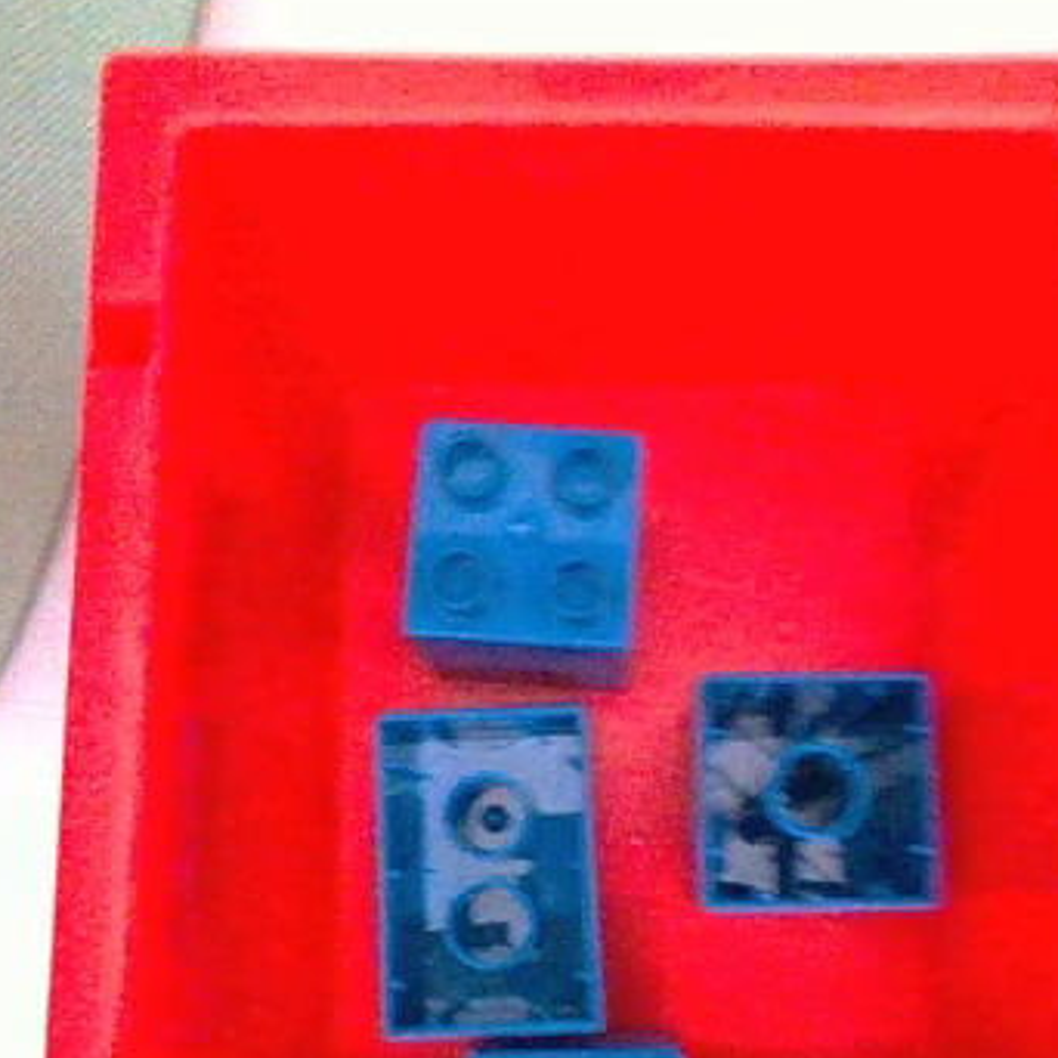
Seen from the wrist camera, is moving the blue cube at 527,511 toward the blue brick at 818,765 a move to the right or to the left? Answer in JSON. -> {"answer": "right"}
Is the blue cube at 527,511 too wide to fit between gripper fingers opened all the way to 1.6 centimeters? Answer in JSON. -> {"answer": true}
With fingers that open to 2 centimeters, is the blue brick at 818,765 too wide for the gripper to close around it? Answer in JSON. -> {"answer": true}
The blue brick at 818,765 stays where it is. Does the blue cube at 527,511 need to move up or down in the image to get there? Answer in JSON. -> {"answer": "down"}
